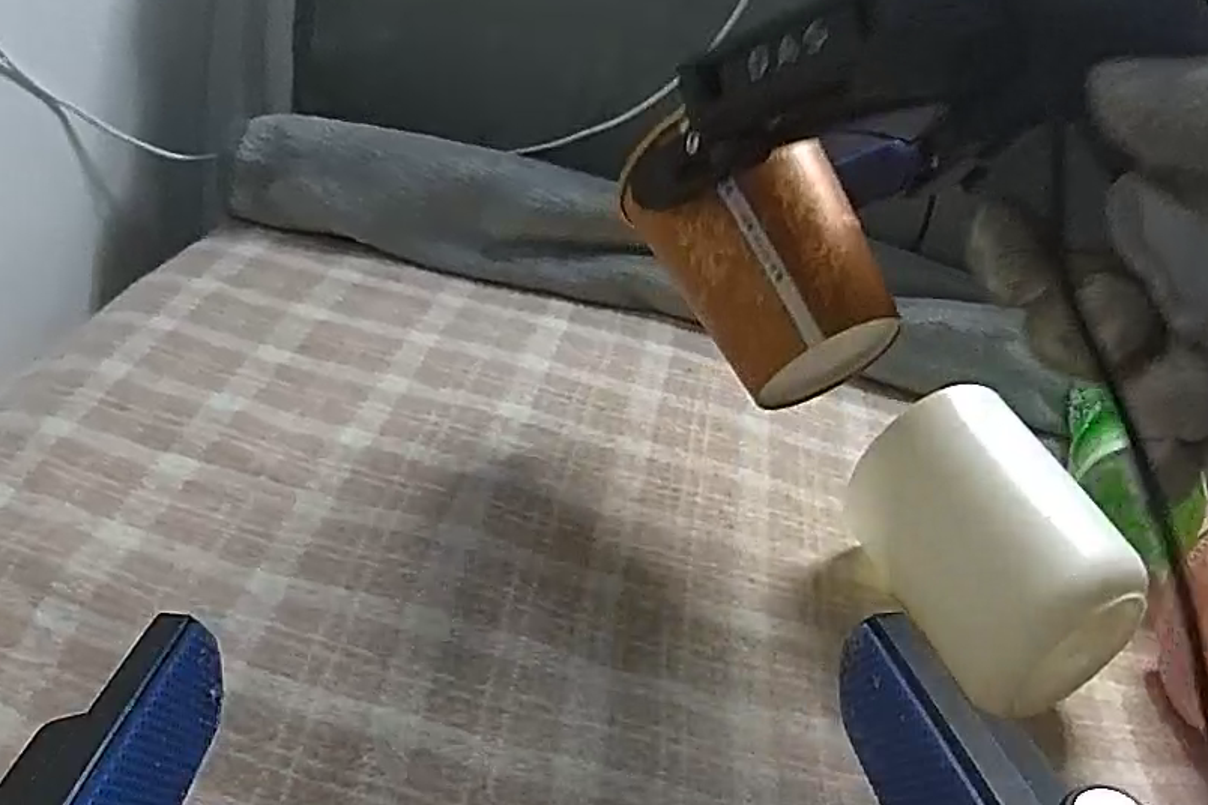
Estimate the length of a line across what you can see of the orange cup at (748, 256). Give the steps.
Real size ≈ 6.1 cm
Opposite edges: (687, 301), (841, 189)
Size in the image = sqrt((841 - 687)^2 + (301 - 189)^2) = 190 px
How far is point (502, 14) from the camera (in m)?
0.442
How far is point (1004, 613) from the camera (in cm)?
24.1
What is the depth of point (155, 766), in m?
0.093
